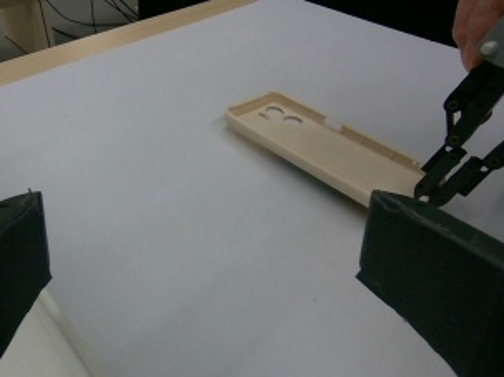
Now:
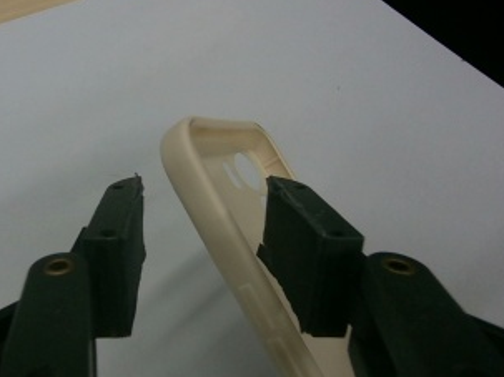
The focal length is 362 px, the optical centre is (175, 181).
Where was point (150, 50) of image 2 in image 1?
[200, 56]
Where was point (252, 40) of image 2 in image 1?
[268, 46]
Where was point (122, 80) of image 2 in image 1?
[185, 70]
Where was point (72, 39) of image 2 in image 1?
[148, 55]
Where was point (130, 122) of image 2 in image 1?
[195, 88]
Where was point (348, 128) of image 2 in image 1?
[348, 81]
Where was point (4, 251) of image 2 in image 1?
[128, 146]
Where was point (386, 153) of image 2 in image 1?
[380, 90]
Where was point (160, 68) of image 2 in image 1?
[208, 63]
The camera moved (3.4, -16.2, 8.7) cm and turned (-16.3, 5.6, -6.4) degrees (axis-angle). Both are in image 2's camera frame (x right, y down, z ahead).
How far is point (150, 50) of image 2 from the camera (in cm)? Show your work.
In image 1: (200, 56)
Lens distortion: small
Without the rotation = (200, 56) rotated by (16.3, -5.6, 6.4) degrees = (188, -72)
Shift in y = -72 − 50 = -122 px
Pixels from centre = -72 − 181 = -253 px
Depth = (focal length × move down − pixels from centre × move ahead) / shift = (362 × (-16.2) − (-253) × 8.7) / (-122) = (-5864.4 − (-2201.1)) / (-122) = -3663.3 / (-122) = 30.0 cm
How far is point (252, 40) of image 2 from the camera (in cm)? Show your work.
In image 1: (268, 46)
Lens distortion: small
Without the rotation = (268, 46) rotated by (16.3, -5.6, 6.4) degrees = (265, -72)
Shift in y = -72 − 40 = -112 px
Pixels from centre = -72 − 181 = -253 px
Depth = (focal length × move down − pixels from centre × move ahead) / shift = (362 × (-16.2) − (-253) × 8.7) / (-112) = (-5864.4 − (-2201.1)) / (-112) = -3663.3 / (-112) = 32.7 cm
